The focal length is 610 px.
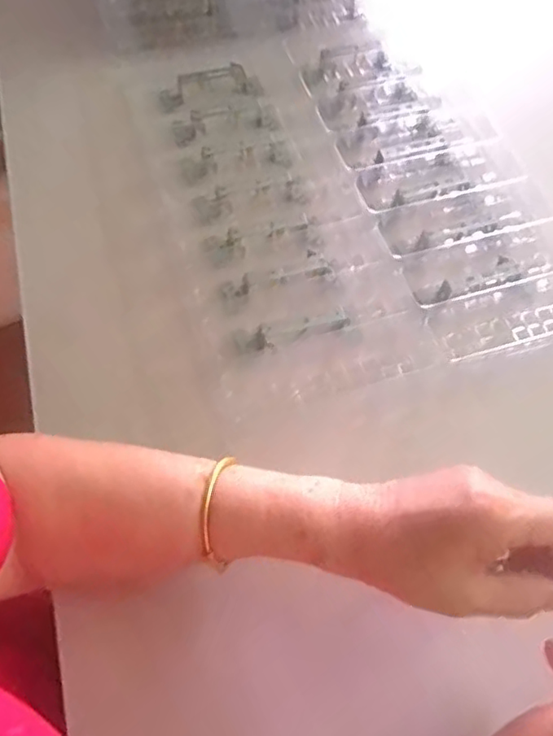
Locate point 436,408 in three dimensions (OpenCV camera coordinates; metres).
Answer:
(0.125, 0.032, 0.479)

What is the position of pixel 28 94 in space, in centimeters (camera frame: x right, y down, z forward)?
(-26.4, -29.2, 65.5)

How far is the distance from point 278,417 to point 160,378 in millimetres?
100

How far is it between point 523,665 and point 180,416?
0.28 metres

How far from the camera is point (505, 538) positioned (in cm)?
31.4

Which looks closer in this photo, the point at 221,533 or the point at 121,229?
the point at 221,533

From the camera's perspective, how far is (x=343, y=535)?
335 millimetres

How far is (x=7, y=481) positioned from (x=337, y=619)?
0.23 meters

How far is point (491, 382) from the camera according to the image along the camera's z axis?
494 millimetres

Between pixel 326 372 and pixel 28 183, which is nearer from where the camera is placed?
pixel 326 372

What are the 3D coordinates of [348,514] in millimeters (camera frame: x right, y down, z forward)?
(40, 80, 337)

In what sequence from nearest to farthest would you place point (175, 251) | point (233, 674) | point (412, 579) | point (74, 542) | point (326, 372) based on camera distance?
point (412, 579)
point (74, 542)
point (233, 674)
point (326, 372)
point (175, 251)

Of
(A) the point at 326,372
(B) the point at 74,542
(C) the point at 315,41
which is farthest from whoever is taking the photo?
(C) the point at 315,41

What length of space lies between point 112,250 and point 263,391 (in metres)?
0.20

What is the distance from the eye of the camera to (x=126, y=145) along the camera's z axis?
23.83 inches

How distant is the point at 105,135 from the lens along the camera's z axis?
609 mm

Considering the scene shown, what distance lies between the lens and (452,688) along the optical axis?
0.38m

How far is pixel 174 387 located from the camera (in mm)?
486

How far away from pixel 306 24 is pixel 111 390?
0.49m

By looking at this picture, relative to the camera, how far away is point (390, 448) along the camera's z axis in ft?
1.55

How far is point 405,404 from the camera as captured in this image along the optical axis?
47.9cm

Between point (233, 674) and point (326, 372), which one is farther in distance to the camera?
point (326, 372)

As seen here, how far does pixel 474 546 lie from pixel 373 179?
39.3cm
